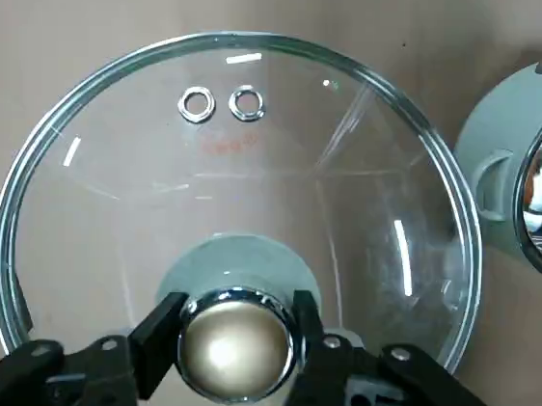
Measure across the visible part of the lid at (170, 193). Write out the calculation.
Physical size ≈ 22.5 cm
Opposite edges: (5, 186), (474, 207)
Size in pixels = sqrt((474 - 5)^2 + (207 - 186)^2) = 469 px
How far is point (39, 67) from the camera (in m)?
0.431
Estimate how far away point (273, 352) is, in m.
0.128
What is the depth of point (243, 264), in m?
0.149
